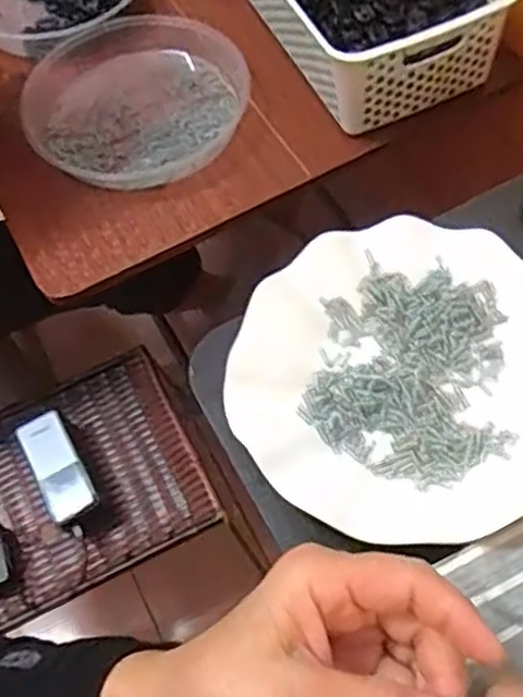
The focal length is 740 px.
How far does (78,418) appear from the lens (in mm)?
898

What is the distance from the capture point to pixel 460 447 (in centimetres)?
36.9

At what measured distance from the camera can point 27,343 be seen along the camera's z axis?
1065 mm

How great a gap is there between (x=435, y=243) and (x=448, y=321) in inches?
1.97

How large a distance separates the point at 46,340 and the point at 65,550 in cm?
34.3

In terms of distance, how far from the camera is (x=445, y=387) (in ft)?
1.282

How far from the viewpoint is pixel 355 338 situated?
41.5cm

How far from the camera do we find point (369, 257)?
0.428m

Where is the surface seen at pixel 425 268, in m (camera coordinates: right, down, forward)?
(0.095, -0.046, 0.419)

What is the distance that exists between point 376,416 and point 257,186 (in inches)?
17.39

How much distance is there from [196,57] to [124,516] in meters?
0.523

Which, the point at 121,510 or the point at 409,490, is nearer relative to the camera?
the point at 409,490

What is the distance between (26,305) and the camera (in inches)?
39.21

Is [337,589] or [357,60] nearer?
[337,589]

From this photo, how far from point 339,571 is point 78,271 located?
0.534 meters

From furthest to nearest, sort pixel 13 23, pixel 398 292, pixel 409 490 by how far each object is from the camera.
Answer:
pixel 13 23
pixel 398 292
pixel 409 490

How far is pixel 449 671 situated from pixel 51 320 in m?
0.855

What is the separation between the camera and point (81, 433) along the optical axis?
0.892 m

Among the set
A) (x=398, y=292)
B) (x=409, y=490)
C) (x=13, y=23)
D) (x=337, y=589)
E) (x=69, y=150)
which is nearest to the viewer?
(x=337, y=589)

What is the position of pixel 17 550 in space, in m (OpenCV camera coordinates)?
(-0.264, 0.222, 0.835)

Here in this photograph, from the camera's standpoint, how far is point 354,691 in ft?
0.828

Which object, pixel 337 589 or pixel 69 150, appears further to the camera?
pixel 69 150

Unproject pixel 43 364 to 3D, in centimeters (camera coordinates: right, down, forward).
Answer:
(-31.0, 2.4, 109.9)
